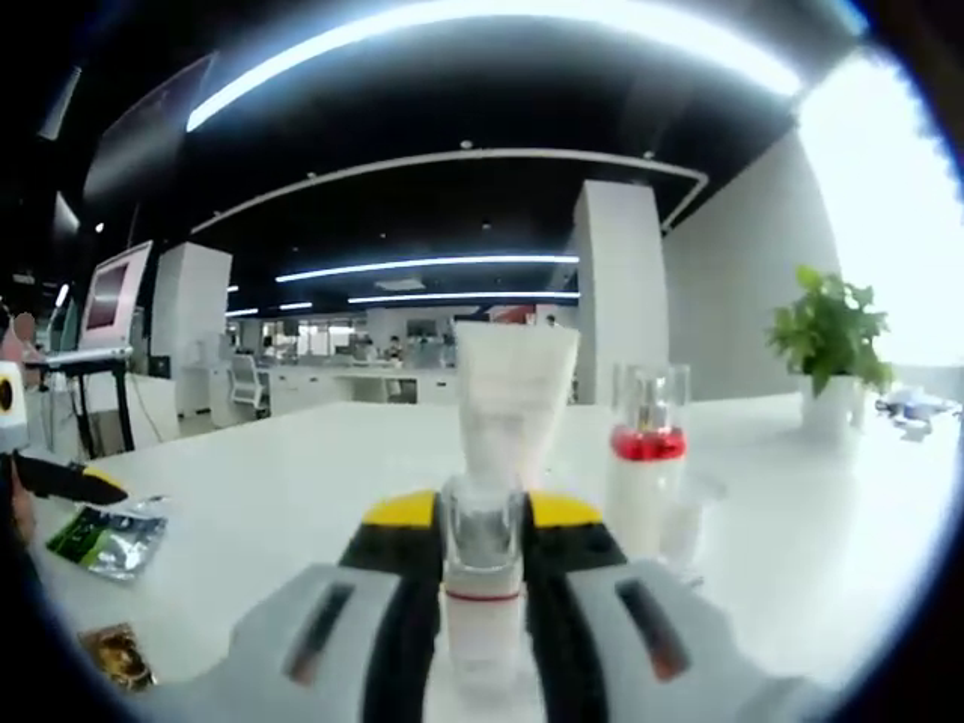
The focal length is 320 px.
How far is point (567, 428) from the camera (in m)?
0.688
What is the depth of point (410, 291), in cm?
465.2
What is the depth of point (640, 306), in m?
2.470
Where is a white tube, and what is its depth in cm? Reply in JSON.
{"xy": [517, 368], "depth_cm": 14.7}
